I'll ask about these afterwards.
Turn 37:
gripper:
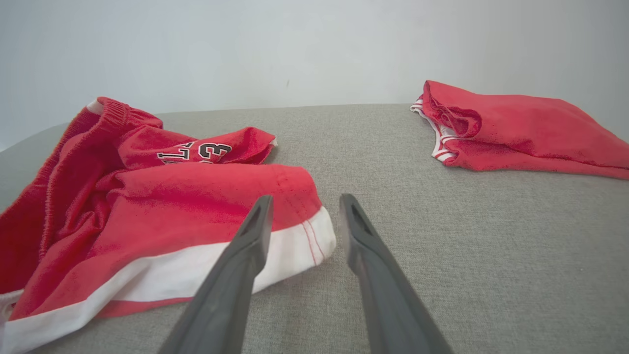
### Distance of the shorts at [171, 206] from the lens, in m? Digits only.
0.189

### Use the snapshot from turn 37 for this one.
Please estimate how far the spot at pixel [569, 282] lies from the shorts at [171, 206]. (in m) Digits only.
0.288

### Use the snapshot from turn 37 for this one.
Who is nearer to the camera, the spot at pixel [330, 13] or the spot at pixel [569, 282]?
spot at pixel [569, 282]

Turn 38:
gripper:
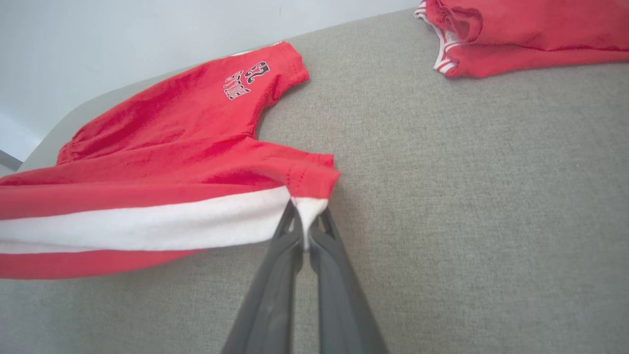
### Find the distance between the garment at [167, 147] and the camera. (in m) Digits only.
0.240

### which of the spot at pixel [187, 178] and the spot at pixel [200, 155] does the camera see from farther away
spot at pixel [200, 155]

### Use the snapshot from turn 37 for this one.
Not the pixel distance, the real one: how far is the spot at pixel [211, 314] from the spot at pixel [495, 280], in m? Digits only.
0.175

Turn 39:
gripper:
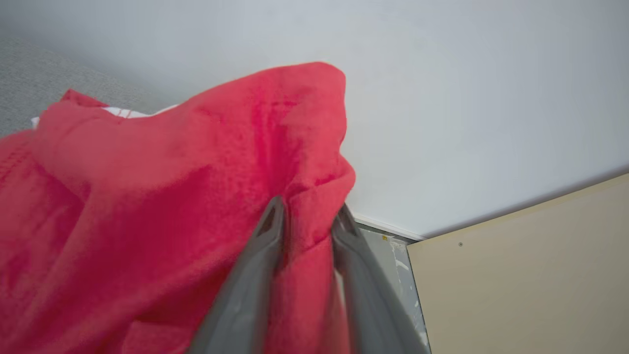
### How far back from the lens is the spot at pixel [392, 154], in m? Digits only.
0.489

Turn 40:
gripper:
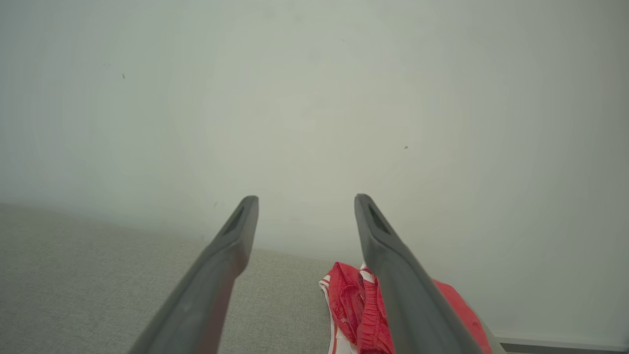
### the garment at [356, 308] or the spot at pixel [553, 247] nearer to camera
garment at [356, 308]

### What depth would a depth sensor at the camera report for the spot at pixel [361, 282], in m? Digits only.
0.334

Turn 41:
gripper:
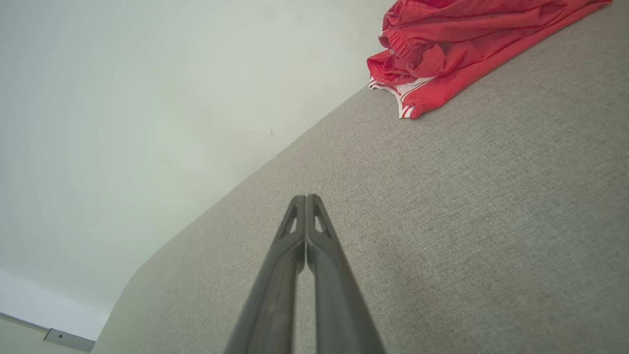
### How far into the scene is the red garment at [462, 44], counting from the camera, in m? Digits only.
0.239

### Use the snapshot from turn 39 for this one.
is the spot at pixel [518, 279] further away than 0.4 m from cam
yes

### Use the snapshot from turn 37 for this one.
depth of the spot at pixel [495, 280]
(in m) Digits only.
0.155

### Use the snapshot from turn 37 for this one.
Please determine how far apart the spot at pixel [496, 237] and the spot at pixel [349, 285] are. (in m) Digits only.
0.120

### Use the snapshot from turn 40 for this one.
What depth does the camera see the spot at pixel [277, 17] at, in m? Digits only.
0.423

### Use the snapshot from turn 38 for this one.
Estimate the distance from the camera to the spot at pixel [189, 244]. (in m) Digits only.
0.165

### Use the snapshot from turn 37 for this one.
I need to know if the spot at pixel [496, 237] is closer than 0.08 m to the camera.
no

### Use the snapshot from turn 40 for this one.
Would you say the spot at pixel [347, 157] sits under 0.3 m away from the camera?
no

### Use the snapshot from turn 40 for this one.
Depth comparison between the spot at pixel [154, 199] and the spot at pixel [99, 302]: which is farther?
spot at pixel [154, 199]

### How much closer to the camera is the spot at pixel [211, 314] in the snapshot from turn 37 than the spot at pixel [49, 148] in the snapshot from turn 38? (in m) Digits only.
0.340

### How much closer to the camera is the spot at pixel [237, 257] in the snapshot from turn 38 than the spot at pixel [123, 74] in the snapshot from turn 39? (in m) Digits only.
0.135

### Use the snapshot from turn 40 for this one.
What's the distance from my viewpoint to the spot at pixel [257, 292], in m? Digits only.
0.321

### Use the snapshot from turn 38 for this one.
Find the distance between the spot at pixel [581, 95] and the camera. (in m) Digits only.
0.188

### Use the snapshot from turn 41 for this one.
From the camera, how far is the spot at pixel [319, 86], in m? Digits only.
0.571

